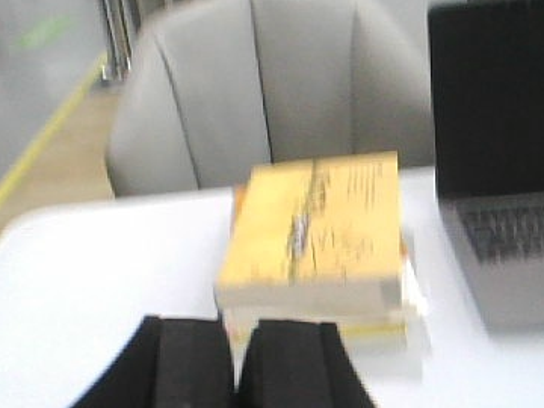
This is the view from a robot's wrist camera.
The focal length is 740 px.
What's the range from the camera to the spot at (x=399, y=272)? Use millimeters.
Roughly 559 mm

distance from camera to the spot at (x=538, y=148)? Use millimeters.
Roughly 745 mm

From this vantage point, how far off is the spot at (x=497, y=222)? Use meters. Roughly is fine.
Roughly 0.72 m

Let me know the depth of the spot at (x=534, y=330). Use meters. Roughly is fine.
Roughly 0.59 m

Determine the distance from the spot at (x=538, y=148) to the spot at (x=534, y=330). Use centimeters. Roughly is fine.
Roughly 23 cm

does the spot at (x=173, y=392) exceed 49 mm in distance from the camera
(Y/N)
Y

